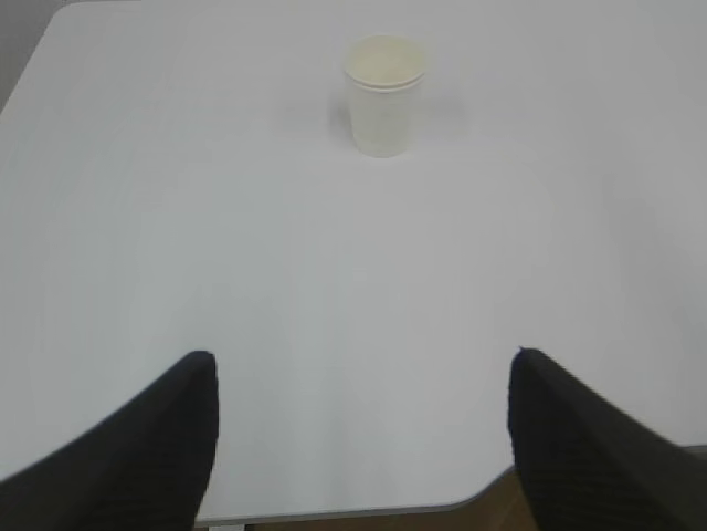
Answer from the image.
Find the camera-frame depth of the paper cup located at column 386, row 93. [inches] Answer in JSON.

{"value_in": 17.3}

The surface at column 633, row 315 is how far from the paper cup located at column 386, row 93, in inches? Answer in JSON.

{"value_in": 9.9}

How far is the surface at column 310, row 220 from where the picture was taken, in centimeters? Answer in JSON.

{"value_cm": 45.3}

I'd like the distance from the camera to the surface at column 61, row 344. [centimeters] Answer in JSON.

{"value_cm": 38.2}

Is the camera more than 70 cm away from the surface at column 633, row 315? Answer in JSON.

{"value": false}

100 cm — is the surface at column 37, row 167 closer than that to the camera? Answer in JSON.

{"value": true}

